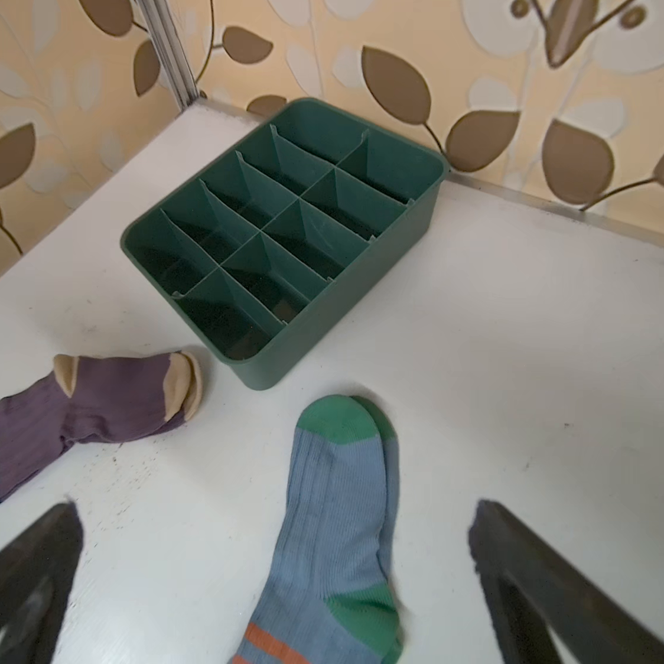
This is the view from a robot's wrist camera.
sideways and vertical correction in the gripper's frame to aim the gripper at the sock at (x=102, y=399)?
Move the gripper 18.1 cm to the left and 19.4 cm down.
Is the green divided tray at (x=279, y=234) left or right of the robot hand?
From what I can see, right.
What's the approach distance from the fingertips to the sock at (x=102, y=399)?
About 27.6 cm, forward only.
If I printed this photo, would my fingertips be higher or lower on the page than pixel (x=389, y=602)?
In the photo, the fingertips appear higher than pixel (x=389, y=602).
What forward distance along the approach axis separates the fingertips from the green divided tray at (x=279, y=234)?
Approximately 37.8 cm.
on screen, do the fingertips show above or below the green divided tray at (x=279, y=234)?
The fingertips appear below the green divided tray at (x=279, y=234) in the photo.
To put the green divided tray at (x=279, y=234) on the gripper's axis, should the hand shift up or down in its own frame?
The gripper should go down.
